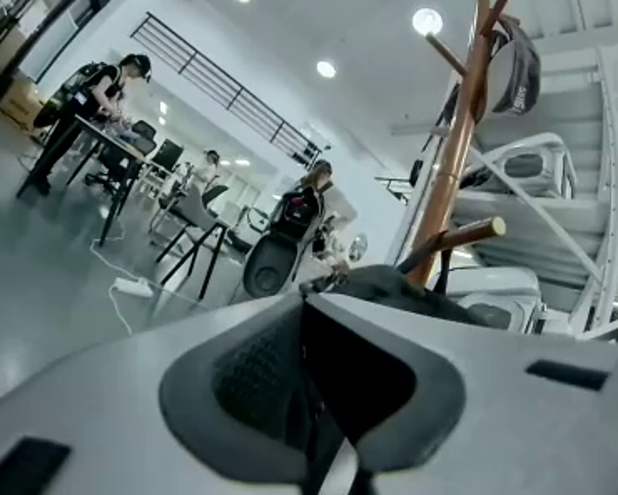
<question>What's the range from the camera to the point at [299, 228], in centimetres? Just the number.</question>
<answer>171.0</answer>
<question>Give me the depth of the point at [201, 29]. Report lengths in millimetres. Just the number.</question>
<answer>3969</answer>
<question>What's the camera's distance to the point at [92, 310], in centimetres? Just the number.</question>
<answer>102.6</answer>
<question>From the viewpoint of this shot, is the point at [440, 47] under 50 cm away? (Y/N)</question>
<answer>Y</answer>
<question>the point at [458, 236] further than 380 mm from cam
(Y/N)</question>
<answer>N</answer>
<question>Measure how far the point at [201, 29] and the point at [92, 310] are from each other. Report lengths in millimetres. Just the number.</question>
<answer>6104</answer>
